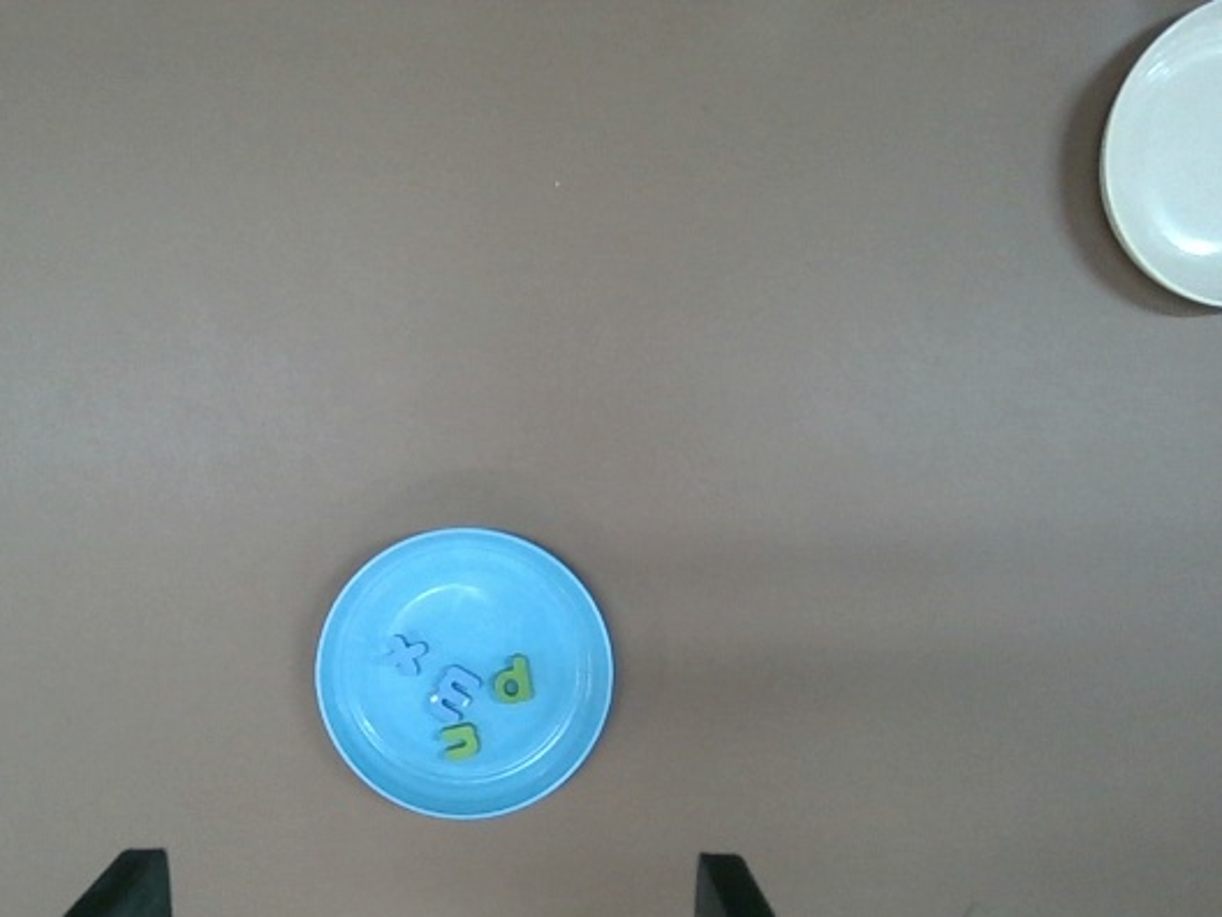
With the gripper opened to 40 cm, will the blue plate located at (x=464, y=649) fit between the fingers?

yes

